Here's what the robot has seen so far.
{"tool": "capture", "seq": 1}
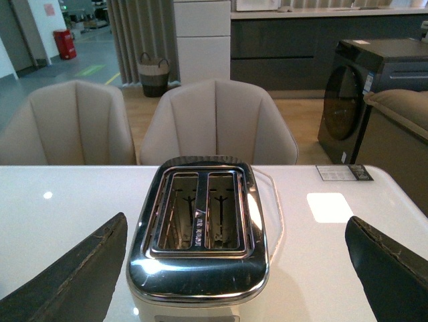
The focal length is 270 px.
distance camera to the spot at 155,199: 365 mm
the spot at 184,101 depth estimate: 885 mm
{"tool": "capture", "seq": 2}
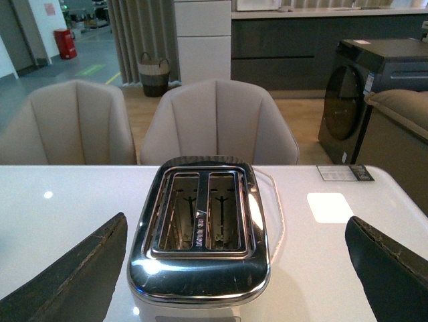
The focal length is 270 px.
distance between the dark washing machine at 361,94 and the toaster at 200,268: 1785 mm
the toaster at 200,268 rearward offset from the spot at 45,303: 209 mm
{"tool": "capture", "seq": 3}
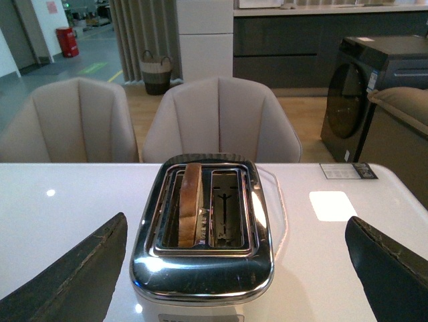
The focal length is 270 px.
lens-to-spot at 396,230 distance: 556 mm
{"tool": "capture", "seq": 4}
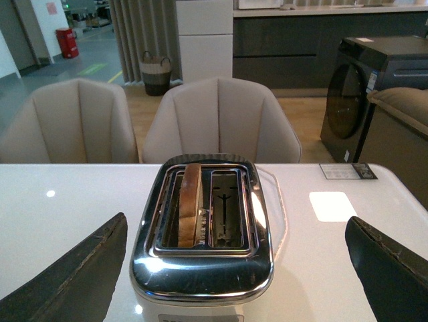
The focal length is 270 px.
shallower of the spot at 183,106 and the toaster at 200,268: the toaster at 200,268
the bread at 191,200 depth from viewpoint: 302 mm
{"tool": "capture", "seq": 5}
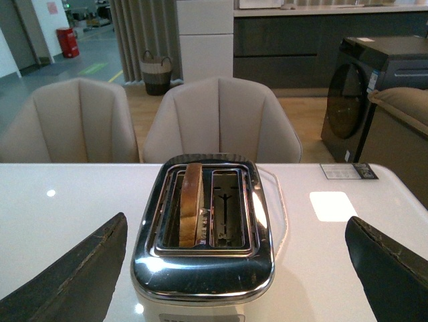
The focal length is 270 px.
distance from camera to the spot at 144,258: 279 mm
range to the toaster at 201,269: 264 mm
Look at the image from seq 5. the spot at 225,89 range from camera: 898 mm
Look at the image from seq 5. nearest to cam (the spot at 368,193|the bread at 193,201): the bread at 193,201
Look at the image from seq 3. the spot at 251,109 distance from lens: 890 mm
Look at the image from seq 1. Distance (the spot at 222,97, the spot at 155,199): 617 mm
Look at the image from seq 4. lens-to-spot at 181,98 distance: 875 mm
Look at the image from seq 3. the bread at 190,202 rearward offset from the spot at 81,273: 226 mm
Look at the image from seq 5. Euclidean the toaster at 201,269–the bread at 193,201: 73 mm
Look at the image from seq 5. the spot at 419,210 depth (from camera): 604 mm
